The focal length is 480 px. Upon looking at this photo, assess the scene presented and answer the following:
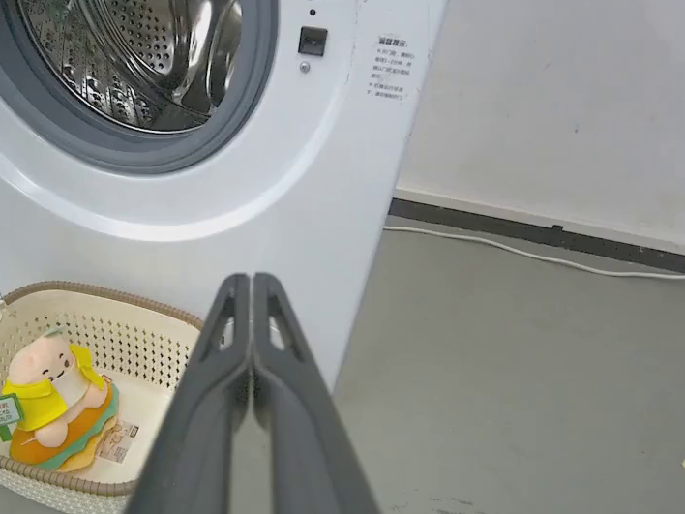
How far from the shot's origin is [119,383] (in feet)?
2.051

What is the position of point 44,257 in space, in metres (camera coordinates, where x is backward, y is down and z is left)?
(-0.575, 0.001, 0.400)

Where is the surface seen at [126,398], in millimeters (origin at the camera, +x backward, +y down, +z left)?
(-610, 197, 296)

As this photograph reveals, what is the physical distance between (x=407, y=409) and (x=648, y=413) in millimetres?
365

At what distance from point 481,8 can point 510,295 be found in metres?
0.508

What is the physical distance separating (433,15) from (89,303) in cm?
50.5

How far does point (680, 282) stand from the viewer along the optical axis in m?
1.090

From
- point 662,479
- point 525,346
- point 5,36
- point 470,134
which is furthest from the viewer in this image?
point 470,134

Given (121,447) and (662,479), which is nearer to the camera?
(121,447)

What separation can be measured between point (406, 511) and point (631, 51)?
802mm

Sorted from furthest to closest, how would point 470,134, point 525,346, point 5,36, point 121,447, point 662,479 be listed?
point 470,134 > point 525,346 > point 662,479 > point 121,447 > point 5,36

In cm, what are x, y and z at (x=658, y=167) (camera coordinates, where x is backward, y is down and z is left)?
(-98.7, -16.3, -56.6)

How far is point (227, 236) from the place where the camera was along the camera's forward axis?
51.3 cm

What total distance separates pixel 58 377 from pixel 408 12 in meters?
0.497

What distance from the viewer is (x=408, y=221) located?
110.3cm

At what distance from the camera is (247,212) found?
0.501 metres

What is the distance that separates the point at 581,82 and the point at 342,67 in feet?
2.153

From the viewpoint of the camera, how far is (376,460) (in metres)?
0.644

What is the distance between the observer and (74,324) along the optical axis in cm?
59.1

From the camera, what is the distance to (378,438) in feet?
2.211

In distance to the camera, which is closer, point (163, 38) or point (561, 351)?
point (163, 38)

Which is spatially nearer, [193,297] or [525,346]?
[193,297]

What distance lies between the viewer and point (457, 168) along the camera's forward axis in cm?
103.1
